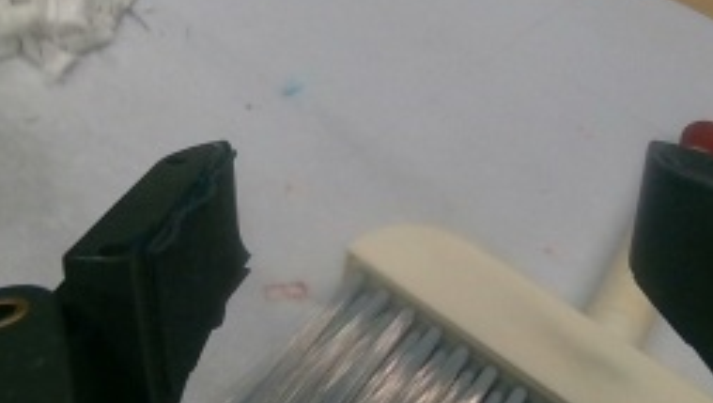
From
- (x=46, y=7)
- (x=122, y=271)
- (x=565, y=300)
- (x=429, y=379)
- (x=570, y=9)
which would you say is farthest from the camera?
(x=570, y=9)

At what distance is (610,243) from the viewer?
0.782 ft

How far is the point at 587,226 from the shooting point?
243 millimetres

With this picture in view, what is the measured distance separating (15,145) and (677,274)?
0.225 m

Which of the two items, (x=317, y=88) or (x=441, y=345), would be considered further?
(x=317, y=88)

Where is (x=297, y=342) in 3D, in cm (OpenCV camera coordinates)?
(-1.7, 4.0, 17.9)

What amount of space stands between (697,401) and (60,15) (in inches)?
11.71

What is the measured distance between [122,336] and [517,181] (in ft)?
0.680

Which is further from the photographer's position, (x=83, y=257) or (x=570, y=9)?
(x=570, y=9)

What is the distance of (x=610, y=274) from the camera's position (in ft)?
0.745

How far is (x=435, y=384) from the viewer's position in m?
0.172

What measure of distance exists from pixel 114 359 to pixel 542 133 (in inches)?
9.46

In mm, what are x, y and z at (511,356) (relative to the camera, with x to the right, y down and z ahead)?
(45, 44, 175)

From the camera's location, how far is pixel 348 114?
268 mm

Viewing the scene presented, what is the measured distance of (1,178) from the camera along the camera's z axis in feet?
0.716

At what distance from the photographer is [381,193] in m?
0.240

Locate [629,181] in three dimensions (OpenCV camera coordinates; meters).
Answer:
(0.121, -0.009, 0.265)

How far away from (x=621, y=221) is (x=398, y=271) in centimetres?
11.1

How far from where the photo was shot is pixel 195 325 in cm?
8.4

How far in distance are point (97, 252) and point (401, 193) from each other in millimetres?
178

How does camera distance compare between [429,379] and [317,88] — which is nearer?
[429,379]

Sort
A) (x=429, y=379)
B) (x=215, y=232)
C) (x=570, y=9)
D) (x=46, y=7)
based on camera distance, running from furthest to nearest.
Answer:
(x=570, y=9), (x=46, y=7), (x=429, y=379), (x=215, y=232)

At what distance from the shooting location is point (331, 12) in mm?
320
